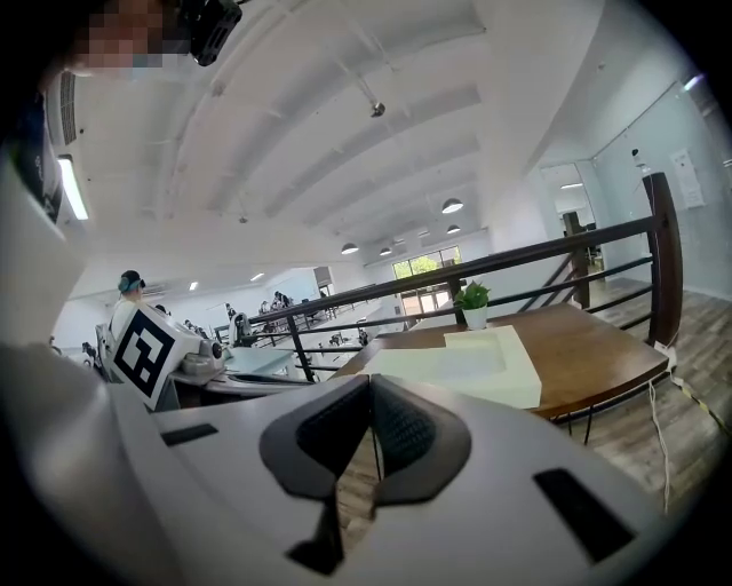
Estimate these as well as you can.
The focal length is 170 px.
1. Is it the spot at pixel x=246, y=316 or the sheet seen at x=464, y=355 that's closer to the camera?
The sheet seen at x=464, y=355 is closer.
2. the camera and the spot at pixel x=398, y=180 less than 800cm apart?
yep
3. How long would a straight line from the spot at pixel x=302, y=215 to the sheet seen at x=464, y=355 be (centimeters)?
The distance is about 509.4cm.
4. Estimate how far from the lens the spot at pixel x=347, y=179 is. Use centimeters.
Close to 359.4cm.
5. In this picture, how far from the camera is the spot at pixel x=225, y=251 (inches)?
Looks like 140.2in.
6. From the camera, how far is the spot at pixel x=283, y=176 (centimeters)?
Close to 297.5cm.
